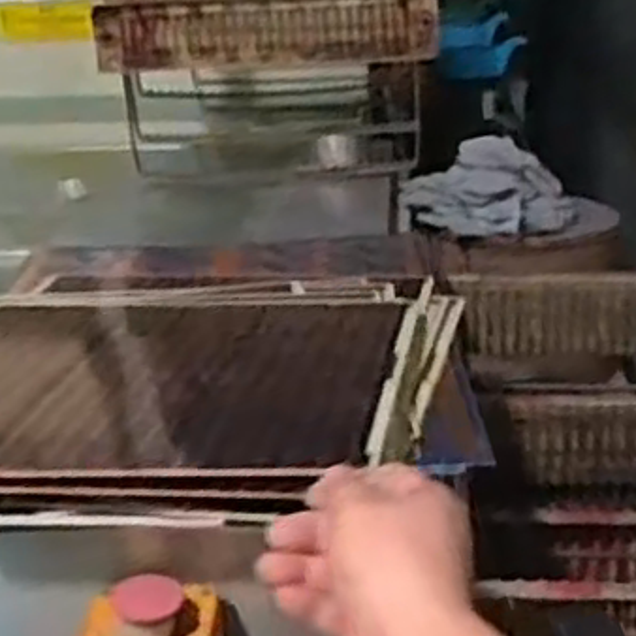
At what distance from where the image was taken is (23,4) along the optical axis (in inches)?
80.65

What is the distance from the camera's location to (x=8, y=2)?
2.06 meters

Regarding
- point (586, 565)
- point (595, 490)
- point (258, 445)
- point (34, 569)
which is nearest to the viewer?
point (34, 569)

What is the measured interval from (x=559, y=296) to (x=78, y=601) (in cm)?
62.6

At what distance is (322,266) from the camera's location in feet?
3.33

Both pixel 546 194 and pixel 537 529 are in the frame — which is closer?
pixel 537 529

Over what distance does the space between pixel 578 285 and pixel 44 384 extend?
515 mm

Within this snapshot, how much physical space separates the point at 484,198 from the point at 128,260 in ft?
1.48

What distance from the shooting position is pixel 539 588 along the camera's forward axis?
2.149ft

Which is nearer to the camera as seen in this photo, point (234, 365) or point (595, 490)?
point (234, 365)

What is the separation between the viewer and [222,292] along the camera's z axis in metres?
0.92

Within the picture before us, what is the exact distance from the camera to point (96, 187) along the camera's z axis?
198.5 cm

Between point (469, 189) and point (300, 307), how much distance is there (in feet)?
1.74

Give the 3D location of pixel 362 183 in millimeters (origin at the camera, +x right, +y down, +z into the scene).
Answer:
(57, -170, 1473)

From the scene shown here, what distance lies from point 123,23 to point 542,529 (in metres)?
0.83

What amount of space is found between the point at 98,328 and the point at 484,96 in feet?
5.30

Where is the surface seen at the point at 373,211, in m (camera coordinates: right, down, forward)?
(0.071, -0.135, 1.477)

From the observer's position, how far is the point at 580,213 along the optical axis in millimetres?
1383

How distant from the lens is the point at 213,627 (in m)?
0.61

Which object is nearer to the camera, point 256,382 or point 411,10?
point 256,382

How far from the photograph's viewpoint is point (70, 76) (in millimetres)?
2073

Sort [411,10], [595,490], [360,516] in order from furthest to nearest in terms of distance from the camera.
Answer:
[411,10]
[595,490]
[360,516]

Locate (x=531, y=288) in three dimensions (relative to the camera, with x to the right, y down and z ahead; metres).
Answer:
(0.208, -0.028, 1.121)
